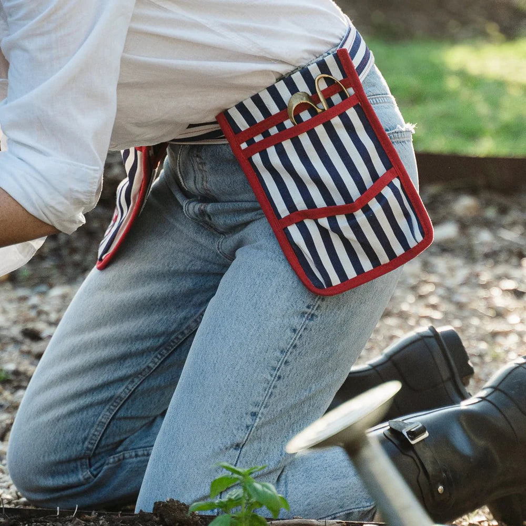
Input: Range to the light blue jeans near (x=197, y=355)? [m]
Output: It's about 1.524 m away.
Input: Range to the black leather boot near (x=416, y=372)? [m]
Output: It's about 1.808 m away.
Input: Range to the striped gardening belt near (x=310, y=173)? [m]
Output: It's about 1.468 m away.
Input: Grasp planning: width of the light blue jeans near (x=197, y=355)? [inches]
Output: I'd estimate 18.6 in.
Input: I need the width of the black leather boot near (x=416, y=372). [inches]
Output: 4.5 in, roughly.
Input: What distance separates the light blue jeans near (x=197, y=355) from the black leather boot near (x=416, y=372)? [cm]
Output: Best guess: 42.1 cm.
